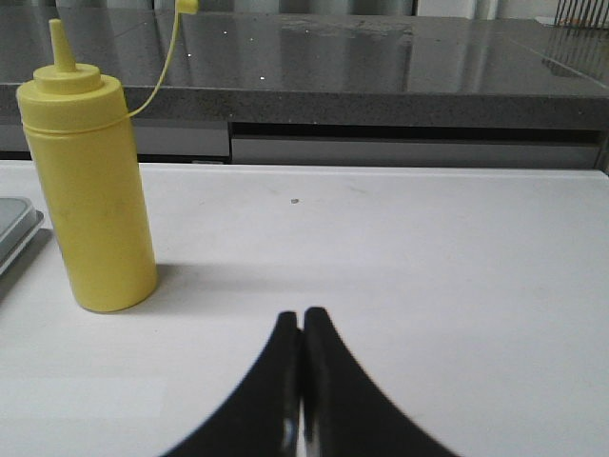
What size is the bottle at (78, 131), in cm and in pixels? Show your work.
Physical size ≈ 19.9 cm
Opposite edges: (51, 20), (123, 308)
Size in pixels = √((123 − 51)² + (308 − 20)²) = 297 px
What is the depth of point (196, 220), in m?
0.473
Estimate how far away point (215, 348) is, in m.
0.326
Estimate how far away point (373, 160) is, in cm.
59.2
